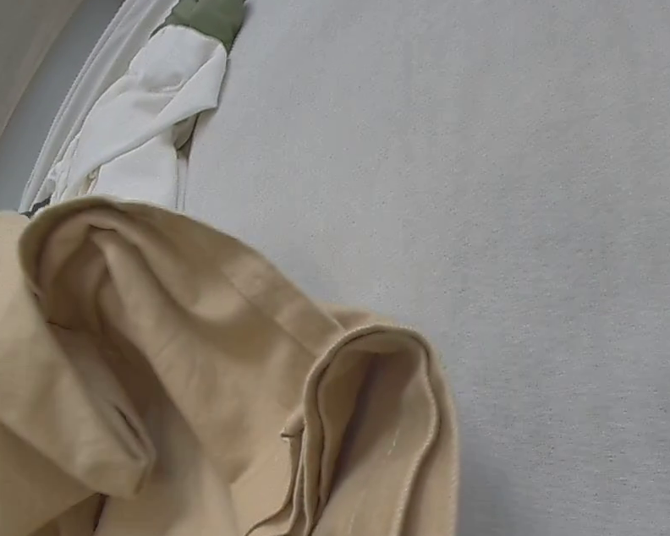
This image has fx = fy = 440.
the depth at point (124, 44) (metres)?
I'd estimate 0.594 m.
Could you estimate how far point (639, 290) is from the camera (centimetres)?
It's about 9.1 cm away.
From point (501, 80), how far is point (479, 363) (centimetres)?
Around 10.0 cm, point to point.
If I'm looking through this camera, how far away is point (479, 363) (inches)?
Approximately 4.3 in.
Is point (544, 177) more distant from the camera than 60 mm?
yes
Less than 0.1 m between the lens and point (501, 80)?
no
